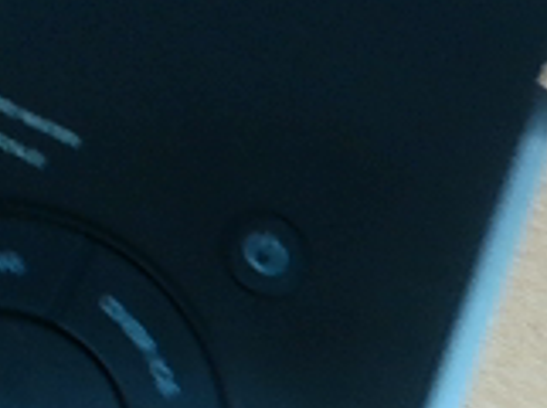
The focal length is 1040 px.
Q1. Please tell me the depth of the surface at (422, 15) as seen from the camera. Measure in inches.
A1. 7

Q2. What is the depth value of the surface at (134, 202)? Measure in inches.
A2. 6

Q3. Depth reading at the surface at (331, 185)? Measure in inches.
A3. 6

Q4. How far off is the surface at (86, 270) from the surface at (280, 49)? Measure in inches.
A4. 2

